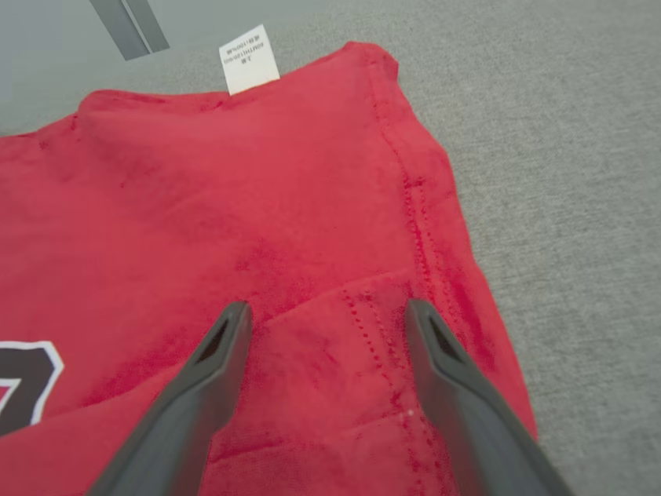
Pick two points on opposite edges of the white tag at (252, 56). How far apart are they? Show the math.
Real size ≈ 2.6 cm
Edge pixels: (222, 68), (271, 50)
Apparent size = √((271 - 222)² + (68 - 50)²) = 52 px
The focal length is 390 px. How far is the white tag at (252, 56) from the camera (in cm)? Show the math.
Depth = focal length · real size / apparent size = 390 · 2.6 / 52 = 19.5 cm
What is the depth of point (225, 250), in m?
0.13
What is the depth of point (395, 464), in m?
0.09
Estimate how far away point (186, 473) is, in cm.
6.7
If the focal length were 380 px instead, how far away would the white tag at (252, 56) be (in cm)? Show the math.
Depth = focal length · real size / apparent size = 380 · 2.6 / 52 = 19.0 cm
